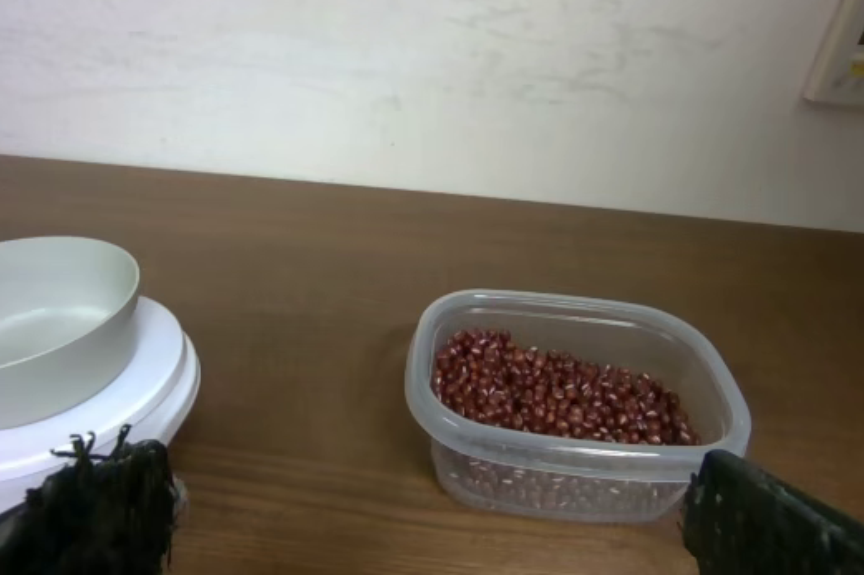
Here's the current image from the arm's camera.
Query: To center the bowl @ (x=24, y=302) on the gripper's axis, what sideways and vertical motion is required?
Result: You'd move 9.6 in to the left and 2.9 in down.
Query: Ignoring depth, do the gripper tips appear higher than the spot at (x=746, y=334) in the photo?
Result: No.
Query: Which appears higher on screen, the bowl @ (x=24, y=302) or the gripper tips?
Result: In the 2D image, the bowl @ (x=24, y=302) appears higher than the gripper tips.
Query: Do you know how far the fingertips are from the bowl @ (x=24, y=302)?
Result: Something like 12.9 in.
